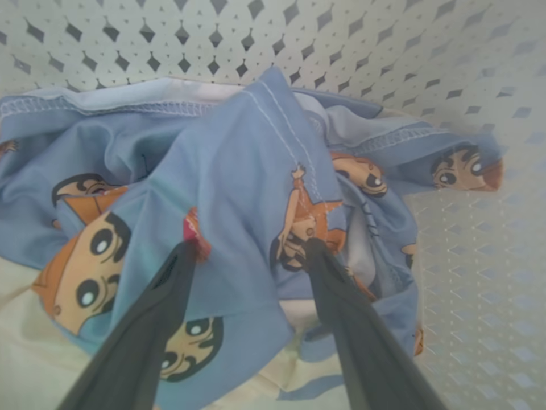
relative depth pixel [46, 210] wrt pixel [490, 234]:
-3.1 centimetres
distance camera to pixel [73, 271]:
9.2 centimetres
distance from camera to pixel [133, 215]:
9.4 centimetres
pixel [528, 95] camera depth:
10.9 centimetres
